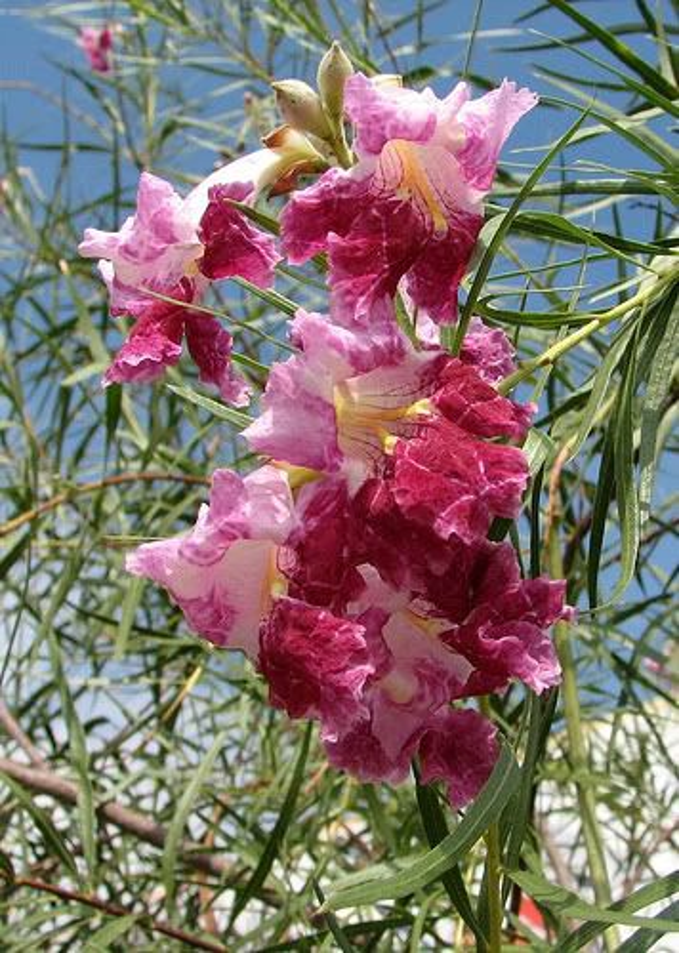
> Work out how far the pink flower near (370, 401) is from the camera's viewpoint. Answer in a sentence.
Seen from the camera, the pink flower near (370, 401) lies at a depth of 0.388 metres.
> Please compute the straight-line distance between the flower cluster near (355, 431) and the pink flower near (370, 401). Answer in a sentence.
Measured in 3D, the distance from the flower cluster near (355, 431) to the pink flower near (370, 401) is 0.006 metres.
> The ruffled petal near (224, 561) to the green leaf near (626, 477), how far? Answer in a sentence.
The vector from the ruffled petal near (224, 561) to the green leaf near (626, 477) has a length of 0.089 metres.
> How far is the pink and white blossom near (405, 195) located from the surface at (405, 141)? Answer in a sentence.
In the real scene, the pink and white blossom near (405, 195) and the surface at (405, 141) are separated by 0.010 metres, point to point.
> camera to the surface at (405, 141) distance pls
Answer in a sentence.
As far as I can tell, the surface at (405, 141) is 0.396 metres from the camera.
